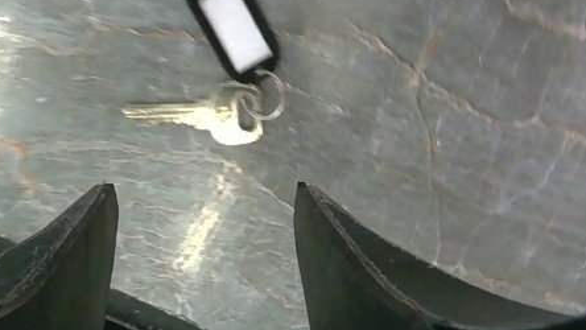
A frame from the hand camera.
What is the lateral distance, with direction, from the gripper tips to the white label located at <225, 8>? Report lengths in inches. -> Roughly 0.3 inches right for the white label located at <225, 8>.
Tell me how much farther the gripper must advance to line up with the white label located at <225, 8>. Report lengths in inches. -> Looks like 3.3 inches.
